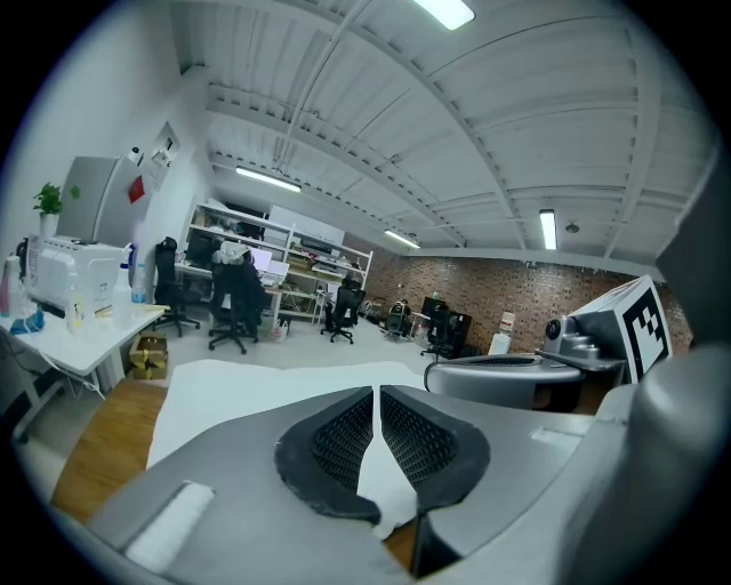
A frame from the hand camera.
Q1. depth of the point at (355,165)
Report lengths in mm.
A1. The point at (355,165) sits about 2125 millimetres away.

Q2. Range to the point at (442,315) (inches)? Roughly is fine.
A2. Roughly 121 inches.

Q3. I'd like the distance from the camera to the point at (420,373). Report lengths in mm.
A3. 2481 millimetres or so.

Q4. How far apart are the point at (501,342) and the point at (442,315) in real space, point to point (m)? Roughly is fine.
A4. Approximately 1.27 metres.

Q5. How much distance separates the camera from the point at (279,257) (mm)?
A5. Somewhere near 3501 millimetres.

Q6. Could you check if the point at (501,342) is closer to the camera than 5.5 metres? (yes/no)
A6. Yes.

